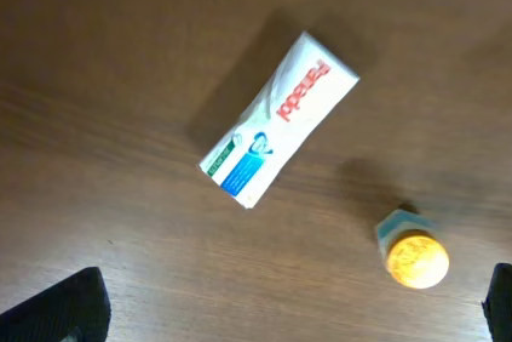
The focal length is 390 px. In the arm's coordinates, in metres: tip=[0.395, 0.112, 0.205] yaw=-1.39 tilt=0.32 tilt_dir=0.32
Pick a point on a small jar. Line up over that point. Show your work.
Small jar: pixel (414, 255)
Spot straight below the gripper: (314, 151)
Error right in the picture ~ 0.069 m
Error up in the picture ~ -0.061 m
Picture right, in the arm's axes = (cos(yaw), sin(yaw)) = (cos(-1.39), sin(-1.39)) = (0.180, -0.984)
Picture up, in the arm's axes = (-sin(yaw), cos(yaw)) = (0.984, 0.180)
Move = error right * picture right + error up * picture up = 0.069 * (0.180, -0.984) + (-0.061) * (0.984, 0.180) = (-0.048, -0.079) m
Target = tip + move = (0.395, 0.112) + (-0.048, -0.079) = (0.347, 0.033) m
Distance to move = sqrt((-0.048)**2 + (-0.079)**2) = 0.092 m
Already lined up (within 0.02 m)? 0.092 >= 0.02, so no
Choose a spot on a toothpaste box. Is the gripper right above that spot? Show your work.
Toothpaste box: pixel (312, 80)
Spot straight below the gripper: (314, 151)
Error right in the picture ~ -0.001 m
Error up in the picture ~ 0.054 m
Picture right, in the arm's axes = (cos(yaw), sin(yaw)) = (cos(-1.39), sin(-1.39)) = (0.180, -0.984)
Picture up, in the arm's axes = (-sin(yaw), cos(yaw)) = (0.984, 0.180)
Move = error right * picture right + error up * picture up = -0.001 * (0.180, -0.984) + 0.054 * (0.984, 0.180) = (0.053, 0.011) m
Target = tip + move = (0.395, 0.112) + (0.053, 0.011) = (0.448, 0.123) m
Distance to move = sqrt(0.053**2 + 0.011**2) = 0.054 m
Lined up (within 0.02 m)? 0.054 >= 0.02, so no
